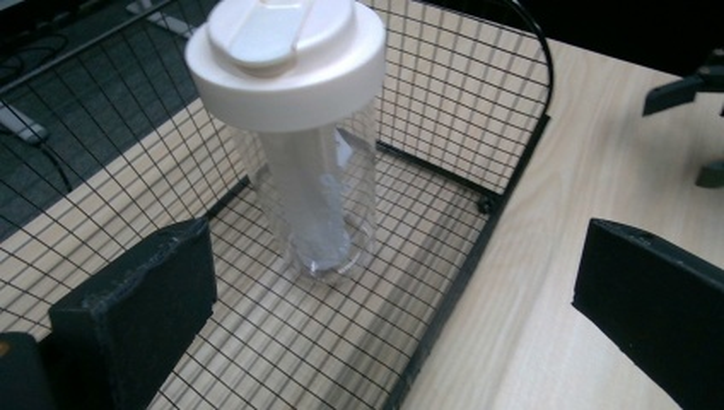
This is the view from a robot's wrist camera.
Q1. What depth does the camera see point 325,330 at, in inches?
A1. about 10.4 inches

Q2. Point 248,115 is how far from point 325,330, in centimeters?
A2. about 17.7 centimeters

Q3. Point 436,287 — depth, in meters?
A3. about 0.281 meters

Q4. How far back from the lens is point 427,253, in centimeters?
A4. about 29.7 centimeters

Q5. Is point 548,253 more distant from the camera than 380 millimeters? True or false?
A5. false

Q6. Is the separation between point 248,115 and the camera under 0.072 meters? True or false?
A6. false

